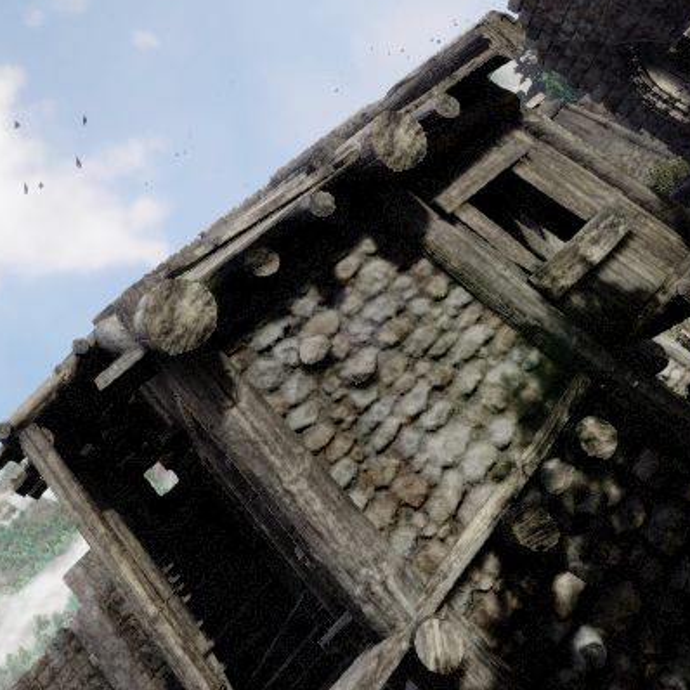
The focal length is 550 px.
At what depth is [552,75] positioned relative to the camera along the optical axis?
58495 millimetres

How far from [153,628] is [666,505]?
6915 millimetres

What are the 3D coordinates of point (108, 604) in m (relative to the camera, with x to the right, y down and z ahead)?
(-8.34, 9.00, 19.09)

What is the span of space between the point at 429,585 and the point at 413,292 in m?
2.45

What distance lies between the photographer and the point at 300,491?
13.9ft

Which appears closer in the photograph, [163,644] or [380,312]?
[380,312]

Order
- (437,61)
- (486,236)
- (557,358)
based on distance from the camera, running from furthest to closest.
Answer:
(437,61)
(486,236)
(557,358)

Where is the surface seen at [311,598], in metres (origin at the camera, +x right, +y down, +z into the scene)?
(-0.63, 4.14, 9.49)

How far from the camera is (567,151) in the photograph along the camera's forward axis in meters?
6.36

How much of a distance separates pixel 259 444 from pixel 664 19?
1481 centimetres

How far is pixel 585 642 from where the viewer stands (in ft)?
13.9

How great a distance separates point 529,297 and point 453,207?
1251mm

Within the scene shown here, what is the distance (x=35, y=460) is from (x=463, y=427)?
7.39m

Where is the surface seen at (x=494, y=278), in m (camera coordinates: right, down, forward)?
(1.33, -0.63, 5.27)

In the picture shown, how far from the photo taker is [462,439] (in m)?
4.73

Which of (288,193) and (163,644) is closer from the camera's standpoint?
(288,193)

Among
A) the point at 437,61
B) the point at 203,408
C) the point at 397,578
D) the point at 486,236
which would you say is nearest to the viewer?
the point at 397,578

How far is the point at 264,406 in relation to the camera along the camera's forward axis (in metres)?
4.51

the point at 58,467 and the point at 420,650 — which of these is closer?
the point at 420,650

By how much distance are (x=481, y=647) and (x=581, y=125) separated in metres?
24.1

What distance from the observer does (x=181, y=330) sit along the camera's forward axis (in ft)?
13.1

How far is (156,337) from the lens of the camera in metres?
3.91

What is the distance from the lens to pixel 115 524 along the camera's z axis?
10.6 meters
